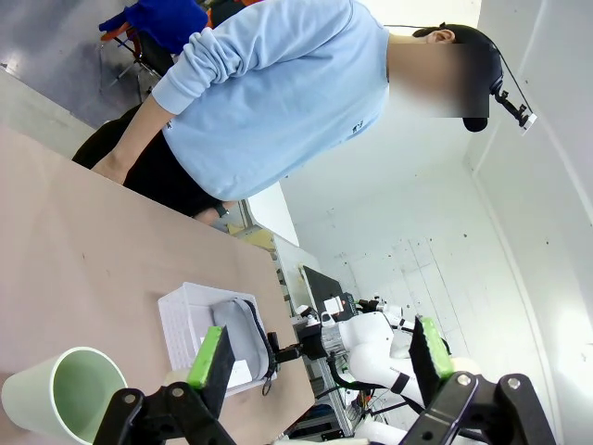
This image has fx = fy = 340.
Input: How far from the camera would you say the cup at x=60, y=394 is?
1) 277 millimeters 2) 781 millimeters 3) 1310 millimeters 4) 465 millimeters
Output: 1)
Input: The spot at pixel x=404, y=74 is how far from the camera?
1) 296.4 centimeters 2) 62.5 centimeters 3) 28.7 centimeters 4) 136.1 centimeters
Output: 2)
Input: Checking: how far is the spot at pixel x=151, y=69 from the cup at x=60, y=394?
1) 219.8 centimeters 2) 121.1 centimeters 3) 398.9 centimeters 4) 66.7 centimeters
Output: 1)
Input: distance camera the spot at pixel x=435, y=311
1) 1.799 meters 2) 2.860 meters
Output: 2)
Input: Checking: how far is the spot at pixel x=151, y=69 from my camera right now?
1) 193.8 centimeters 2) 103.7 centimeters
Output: 1)
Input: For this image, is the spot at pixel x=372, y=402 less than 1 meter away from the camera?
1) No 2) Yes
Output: 1)
